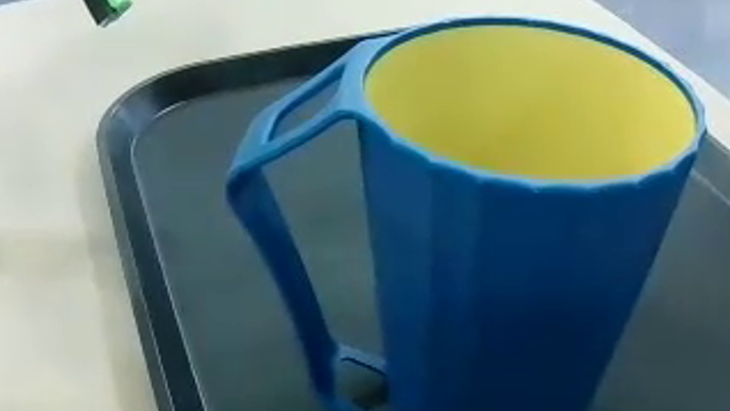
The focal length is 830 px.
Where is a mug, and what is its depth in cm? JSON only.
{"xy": [526, 145], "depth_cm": 22.1}
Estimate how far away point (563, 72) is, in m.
0.208
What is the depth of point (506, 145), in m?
0.222
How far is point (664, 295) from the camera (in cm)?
30.0
